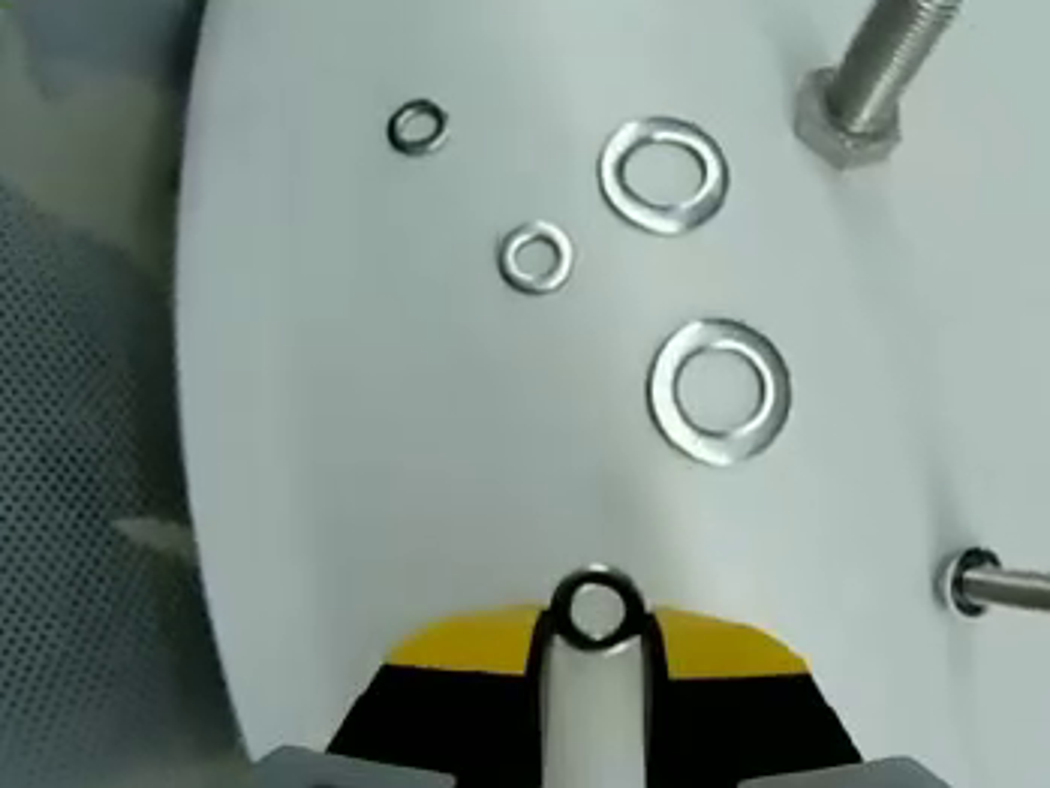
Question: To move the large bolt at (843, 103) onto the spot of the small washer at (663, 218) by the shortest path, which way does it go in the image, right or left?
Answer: Left

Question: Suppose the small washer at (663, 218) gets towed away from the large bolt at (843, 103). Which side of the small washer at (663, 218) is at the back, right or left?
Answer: Right

